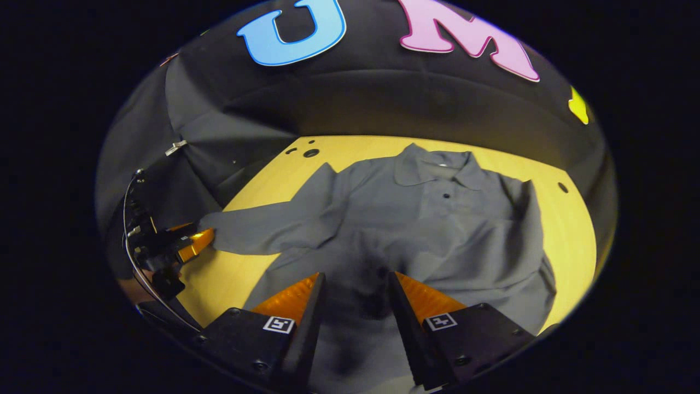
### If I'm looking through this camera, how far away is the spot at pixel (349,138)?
Estimated at 55.3 cm.

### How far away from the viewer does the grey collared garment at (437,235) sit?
Its depth is about 24.7 cm.

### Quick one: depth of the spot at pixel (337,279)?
22.6 cm.

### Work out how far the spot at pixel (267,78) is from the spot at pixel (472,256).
About 65.2 cm, straight-line.

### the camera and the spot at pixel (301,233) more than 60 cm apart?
No.

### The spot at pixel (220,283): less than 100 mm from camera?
No.

